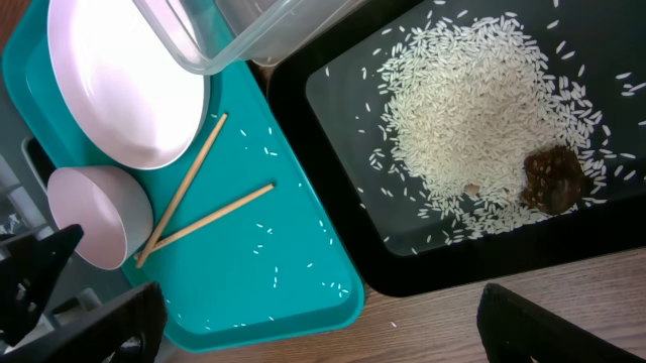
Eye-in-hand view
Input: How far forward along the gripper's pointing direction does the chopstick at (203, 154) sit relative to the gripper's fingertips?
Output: Something like 218 millimetres.
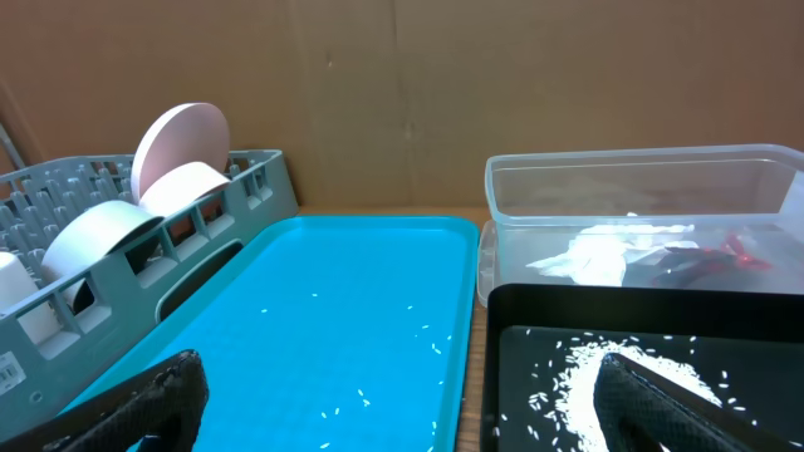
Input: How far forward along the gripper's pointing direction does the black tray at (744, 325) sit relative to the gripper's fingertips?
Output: Something like 189 millimetres.
